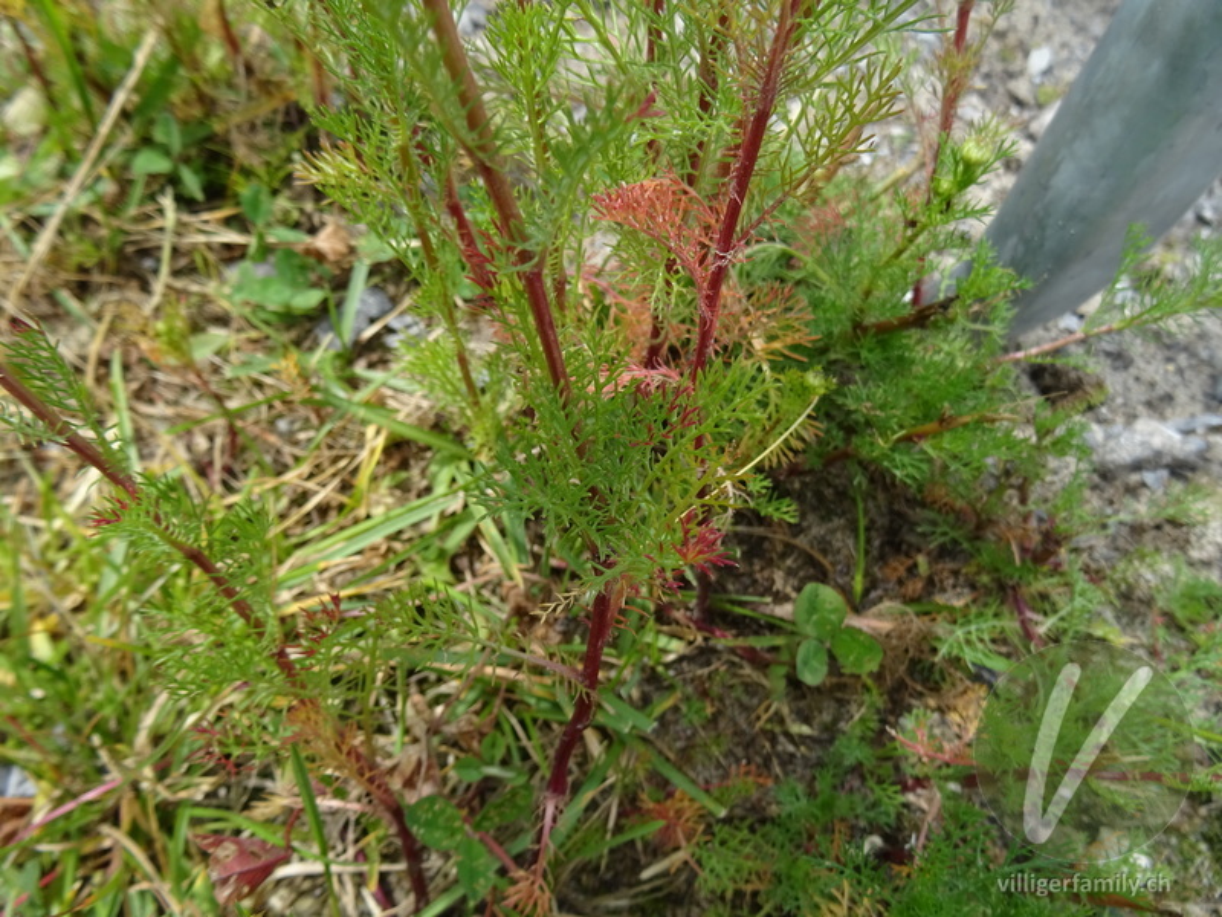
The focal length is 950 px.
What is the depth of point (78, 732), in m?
0.312
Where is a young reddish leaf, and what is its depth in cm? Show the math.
Location: (239, 864)
Edge pixels: (208, 868), (290, 855)
Span in pixels = sqrt((290 - 208)^2 + (868 - 855)^2) = 83 px
Physical span ≈ 2.3 cm
Depth = focal length * physical span / span in pixels = 950 * 2.3 / 83 = 26.3 cm
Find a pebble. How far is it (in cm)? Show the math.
Location: (1143, 447)
Edge pixels: (1086, 442), (1207, 450)
Span in pixels = sqrt((1207 - 1086)^2 + (450 - 442)^2) = 121 px
Physical span ≈ 4.3 cm
Depth = focal length * physical span / span in pixels = 950 * 4.3 / 121 = 33.8 cm
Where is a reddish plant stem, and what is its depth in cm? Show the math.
Location: (581, 709)
Edge pixels: (538, 874), (617, 578)
Span in pixels = sqrt((617 - 538)^2 + (874 - 578)^2) = 306 px
Physical span ≈ 7.6 cm
Depth = focal length * physical span / span in pixels = 950 * 7.6 / 306 = 23.6 cm
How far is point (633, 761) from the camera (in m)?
0.296
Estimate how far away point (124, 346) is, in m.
0.384
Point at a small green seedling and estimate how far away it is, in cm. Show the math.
Location: (830, 636)
Edge pixels: (802, 590), (854, 674)
Span in pixels = sqrt((854 - 802)^2 + (674 - 590)^2) = 99 px
Physical span ≈ 3.1 cm
Depth = focal length * physical span / span in pixels = 950 * 3.1 / 99 = 29.7 cm
